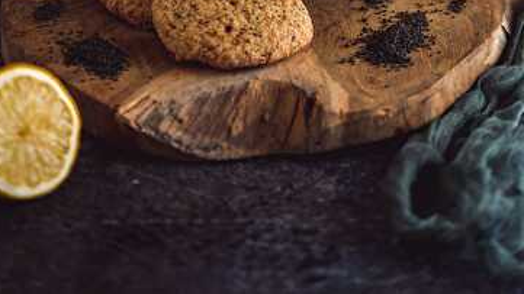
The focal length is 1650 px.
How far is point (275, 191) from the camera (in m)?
0.649
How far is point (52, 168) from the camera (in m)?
0.635
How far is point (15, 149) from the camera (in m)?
0.629
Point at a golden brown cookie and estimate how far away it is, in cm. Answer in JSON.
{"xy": [228, 18], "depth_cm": 68.3}
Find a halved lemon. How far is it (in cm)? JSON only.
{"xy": [16, 132], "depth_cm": 62.9}
